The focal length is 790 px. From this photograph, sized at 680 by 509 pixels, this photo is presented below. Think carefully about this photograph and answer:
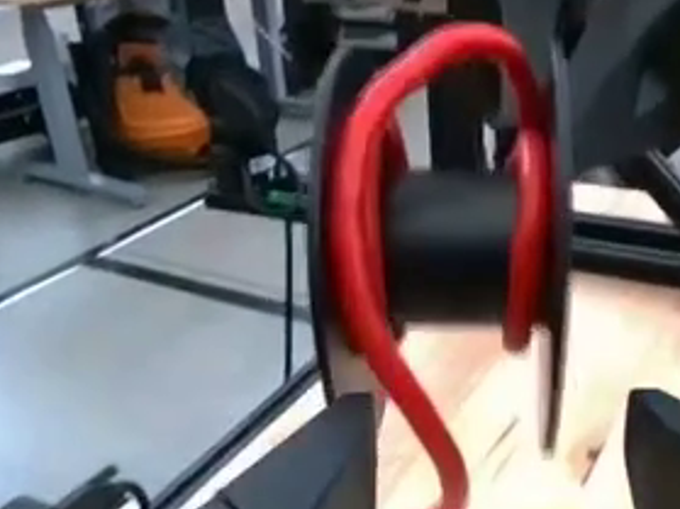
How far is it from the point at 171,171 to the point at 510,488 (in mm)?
3085

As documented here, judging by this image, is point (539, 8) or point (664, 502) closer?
point (664, 502)

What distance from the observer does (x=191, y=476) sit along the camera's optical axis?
44.1 centimetres

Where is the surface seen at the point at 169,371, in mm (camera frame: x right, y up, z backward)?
(-416, -291, -1998)

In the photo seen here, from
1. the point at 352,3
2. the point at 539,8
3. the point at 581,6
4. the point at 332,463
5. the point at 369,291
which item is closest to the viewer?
the point at 332,463

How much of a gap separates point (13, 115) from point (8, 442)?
204.2 cm

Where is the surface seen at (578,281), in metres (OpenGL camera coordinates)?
(0.185, -0.020, -0.594)

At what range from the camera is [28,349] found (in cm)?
217.5

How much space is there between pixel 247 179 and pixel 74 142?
2632mm

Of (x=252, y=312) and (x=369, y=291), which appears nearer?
(x=369, y=291)

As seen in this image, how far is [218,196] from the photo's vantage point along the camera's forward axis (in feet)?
2.62

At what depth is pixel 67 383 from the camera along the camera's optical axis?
6.574 ft

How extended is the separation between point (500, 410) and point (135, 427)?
58.18 inches

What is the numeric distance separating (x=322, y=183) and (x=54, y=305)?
7.993 feet

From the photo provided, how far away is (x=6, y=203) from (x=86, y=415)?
1.62 m

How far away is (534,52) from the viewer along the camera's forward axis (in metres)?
0.16

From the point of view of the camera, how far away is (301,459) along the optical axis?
81 mm

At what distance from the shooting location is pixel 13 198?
10.723 ft

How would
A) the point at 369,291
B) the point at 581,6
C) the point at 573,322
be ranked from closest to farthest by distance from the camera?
the point at 369,291, the point at 581,6, the point at 573,322

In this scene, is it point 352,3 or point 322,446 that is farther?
point 352,3

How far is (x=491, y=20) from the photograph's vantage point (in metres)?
0.20

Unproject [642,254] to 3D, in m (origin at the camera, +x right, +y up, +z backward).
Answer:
(0.233, 0.000, -0.588)

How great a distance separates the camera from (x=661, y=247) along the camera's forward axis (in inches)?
23.78
